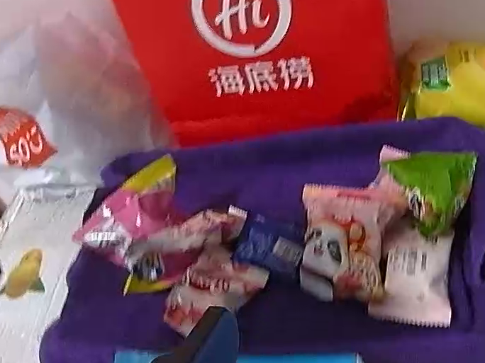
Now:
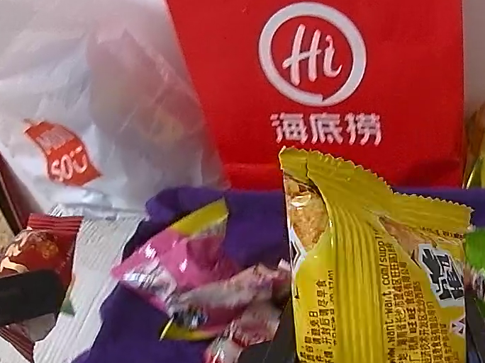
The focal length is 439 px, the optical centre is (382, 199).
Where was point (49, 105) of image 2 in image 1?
[3, 89]
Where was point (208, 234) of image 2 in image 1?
[158, 188]
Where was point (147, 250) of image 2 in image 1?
[104, 211]
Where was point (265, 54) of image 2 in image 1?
[198, 14]
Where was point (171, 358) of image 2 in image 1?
[136, 312]
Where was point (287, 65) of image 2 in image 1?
[219, 21]
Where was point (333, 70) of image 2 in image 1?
[261, 20]
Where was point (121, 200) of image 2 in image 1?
[78, 175]
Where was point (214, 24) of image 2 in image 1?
out of view
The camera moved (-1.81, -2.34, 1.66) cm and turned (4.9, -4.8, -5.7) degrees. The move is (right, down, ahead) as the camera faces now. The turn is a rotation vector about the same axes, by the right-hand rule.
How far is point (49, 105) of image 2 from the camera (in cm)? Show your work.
Match in image 1: (3, 89)
Lens distortion: too large to triangulate
Estimated depth ≈ 30.0 cm
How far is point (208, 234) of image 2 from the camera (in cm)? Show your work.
Match in image 1: (158, 188)
Lens distortion: too large to triangulate
Estimated depth ≈ 30.9 cm
